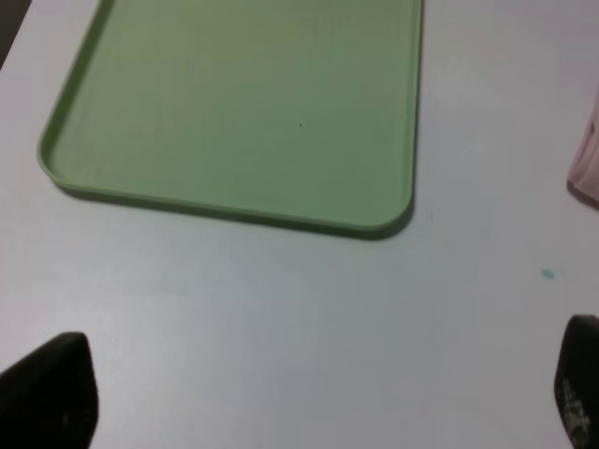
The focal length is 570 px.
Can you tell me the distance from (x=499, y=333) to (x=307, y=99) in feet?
0.73

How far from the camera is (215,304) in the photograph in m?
0.37

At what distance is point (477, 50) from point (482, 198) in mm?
147

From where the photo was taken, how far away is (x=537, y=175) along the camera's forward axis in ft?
1.39

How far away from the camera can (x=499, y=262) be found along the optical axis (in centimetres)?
38.8

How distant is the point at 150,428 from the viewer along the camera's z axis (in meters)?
0.33

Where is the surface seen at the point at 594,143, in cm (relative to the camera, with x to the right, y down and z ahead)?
(20.1, -5.3, 38.9)

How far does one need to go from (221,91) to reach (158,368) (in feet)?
0.72

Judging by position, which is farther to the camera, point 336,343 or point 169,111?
point 169,111

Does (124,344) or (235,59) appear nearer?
(124,344)

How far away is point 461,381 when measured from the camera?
349mm

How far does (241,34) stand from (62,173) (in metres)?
0.19

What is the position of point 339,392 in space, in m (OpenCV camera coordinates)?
(0.025, 0.103, 0.344)

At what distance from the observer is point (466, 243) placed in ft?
1.29

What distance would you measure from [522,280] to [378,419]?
0.14 m

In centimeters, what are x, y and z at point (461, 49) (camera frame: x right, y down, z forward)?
(13.8, -14.5, 48.4)

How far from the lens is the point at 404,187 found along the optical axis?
1.349 ft

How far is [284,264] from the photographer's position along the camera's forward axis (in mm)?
384

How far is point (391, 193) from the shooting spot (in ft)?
1.35

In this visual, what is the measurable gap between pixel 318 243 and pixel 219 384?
0.373ft

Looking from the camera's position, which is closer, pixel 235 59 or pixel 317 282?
pixel 317 282
